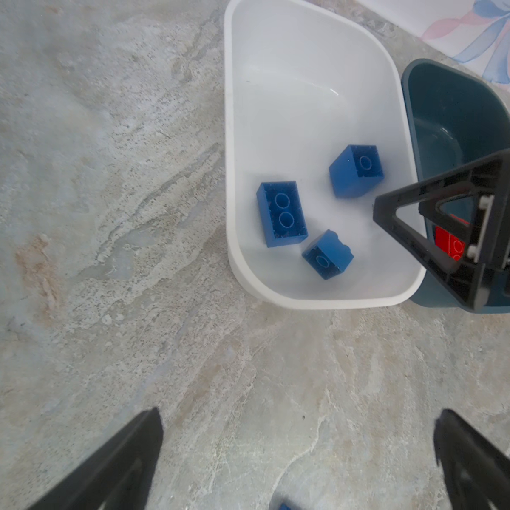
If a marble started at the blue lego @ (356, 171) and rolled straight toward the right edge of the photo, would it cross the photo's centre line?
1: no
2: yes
1

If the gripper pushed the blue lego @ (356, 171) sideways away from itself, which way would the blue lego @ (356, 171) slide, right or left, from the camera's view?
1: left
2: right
2

